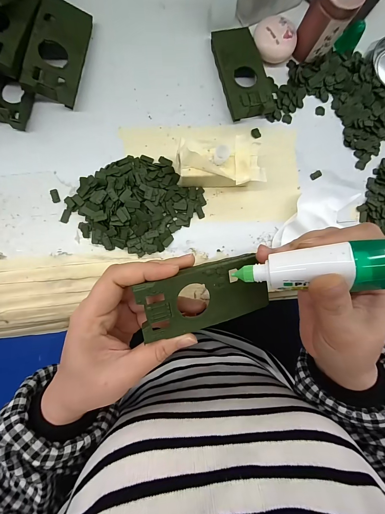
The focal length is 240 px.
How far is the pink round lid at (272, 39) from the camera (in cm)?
27.1
